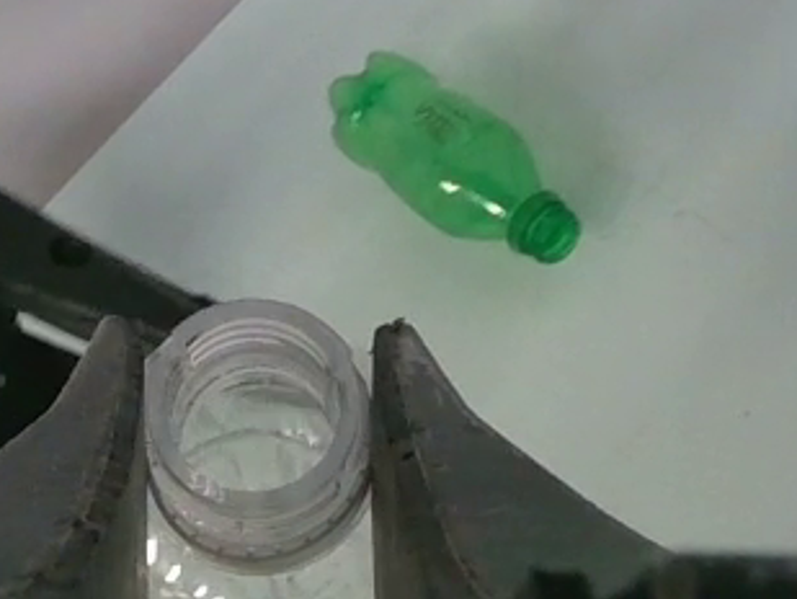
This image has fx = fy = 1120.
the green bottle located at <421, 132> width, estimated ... 57 millimetres
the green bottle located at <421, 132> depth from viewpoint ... 533 millimetres
